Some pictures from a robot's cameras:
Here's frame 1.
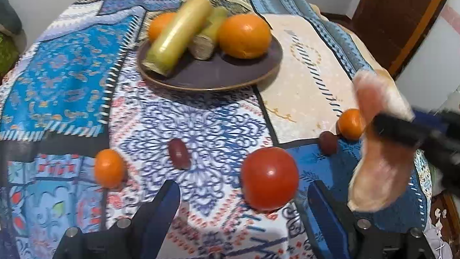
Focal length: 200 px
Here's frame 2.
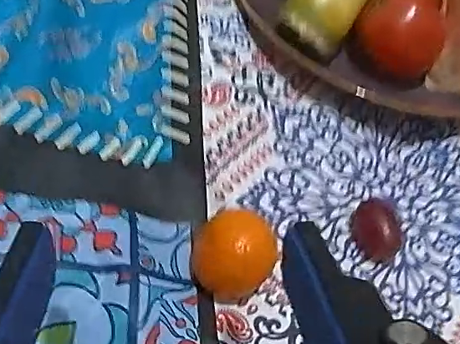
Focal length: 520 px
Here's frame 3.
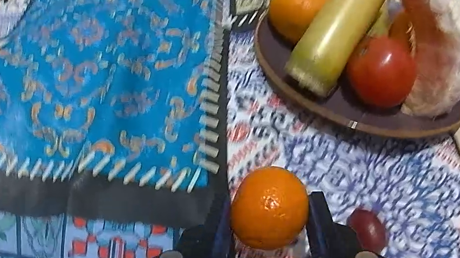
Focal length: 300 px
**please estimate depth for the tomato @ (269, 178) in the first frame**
5.4 inches

